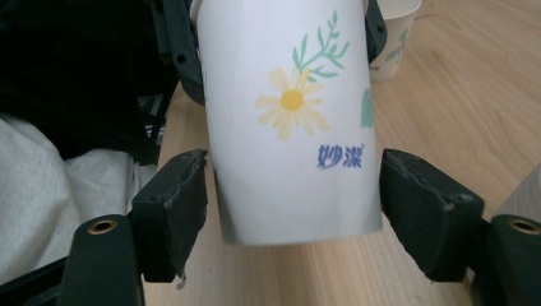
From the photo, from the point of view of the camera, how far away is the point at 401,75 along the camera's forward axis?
32.8 cm

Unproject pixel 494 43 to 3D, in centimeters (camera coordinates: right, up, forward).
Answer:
(27.2, 13.2, 33.4)

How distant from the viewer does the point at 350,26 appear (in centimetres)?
8.4

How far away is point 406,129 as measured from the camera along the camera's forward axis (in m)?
0.275

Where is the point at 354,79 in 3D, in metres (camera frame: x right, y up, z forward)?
(0.025, 0.022, 0.083)

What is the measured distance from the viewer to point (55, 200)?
21.6 centimetres

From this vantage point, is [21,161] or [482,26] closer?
[21,161]

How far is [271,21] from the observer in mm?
79

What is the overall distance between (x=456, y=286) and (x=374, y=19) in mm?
186

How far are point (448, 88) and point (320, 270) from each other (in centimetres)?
24.2

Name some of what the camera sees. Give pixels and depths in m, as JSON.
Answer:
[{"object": "cup", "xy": [290, 120], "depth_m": 0.077}]

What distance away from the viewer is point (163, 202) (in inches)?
2.59

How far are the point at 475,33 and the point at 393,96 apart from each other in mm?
162

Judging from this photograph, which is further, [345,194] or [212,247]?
[212,247]

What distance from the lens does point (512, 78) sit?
293 millimetres

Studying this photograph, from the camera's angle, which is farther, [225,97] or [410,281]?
[410,281]

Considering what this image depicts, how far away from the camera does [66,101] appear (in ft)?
1.187

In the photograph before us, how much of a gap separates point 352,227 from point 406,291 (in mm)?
147
